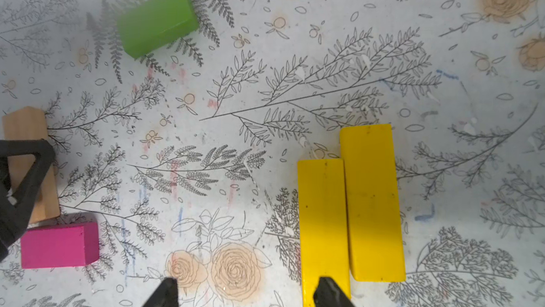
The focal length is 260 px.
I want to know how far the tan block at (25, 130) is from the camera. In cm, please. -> Looks like 21.7 centimeters.
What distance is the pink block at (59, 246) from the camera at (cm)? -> The camera is 19.9 centimeters from the pink block at (59, 246).
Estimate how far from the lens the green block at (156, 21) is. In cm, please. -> Its depth is about 19.9 centimeters.
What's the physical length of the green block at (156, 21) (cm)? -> Probably 6.4 centimeters.
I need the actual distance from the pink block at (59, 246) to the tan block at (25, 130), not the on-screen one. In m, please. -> approx 0.096 meters
